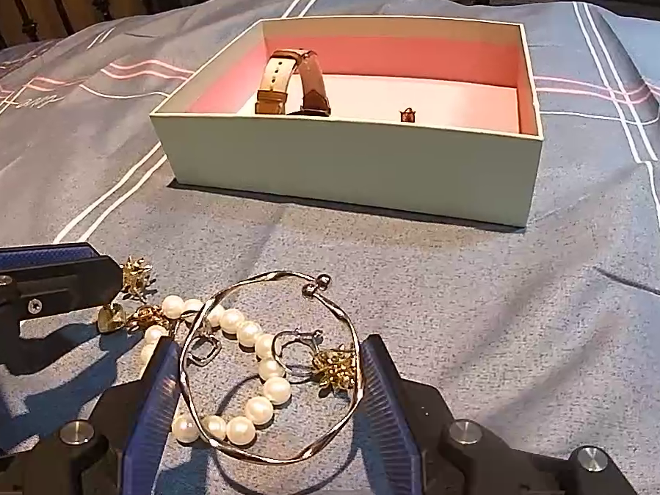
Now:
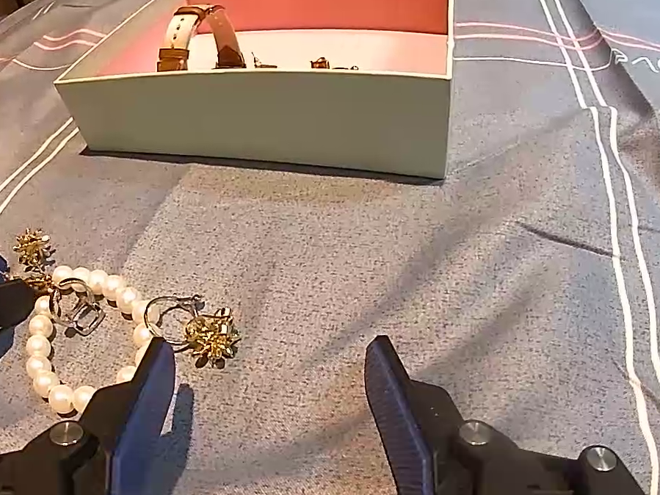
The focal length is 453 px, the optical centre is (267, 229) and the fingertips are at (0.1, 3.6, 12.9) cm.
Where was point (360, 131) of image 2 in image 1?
[455, 181]
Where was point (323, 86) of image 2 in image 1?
[416, 138]
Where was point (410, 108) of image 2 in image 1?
[499, 163]
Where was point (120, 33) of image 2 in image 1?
[208, 70]
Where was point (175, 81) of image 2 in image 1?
[273, 124]
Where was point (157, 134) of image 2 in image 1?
[252, 173]
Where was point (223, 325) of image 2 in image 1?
[348, 359]
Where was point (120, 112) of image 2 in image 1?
[214, 149]
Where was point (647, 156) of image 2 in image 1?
out of view
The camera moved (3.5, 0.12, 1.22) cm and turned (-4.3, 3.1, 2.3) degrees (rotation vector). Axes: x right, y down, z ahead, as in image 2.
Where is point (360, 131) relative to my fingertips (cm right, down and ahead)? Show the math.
Same point in image 1: (455, 181)
Lens distortion: too large to triangulate
Depth by eye: about 17.5 cm
Right of the camera: about 3.7 cm
Down from the camera: about -3.9 cm
From the fingertips = (right, down, depth) - fingertips = (3.7, -3.9, 17.5) - (0.1, 3.6, 12.9) = (3.6, -7.5, 4.6) cm
Between the fingers? no
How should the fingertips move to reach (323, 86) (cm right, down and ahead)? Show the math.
Same point in image 1: (416, 138)
Lens distortion: too large to triangulate
Depth by eye: about 16.5 cm
Right of the camera: about 2.1 cm
Down from the camera: about -5.4 cm
From the fingertips = (right, down, depth) - fingertips = (2.1, -5.4, 16.5) - (0.1, 3.6, 12.9) = (2.0, -9.0, 3.6) cm
Between the fingers? no
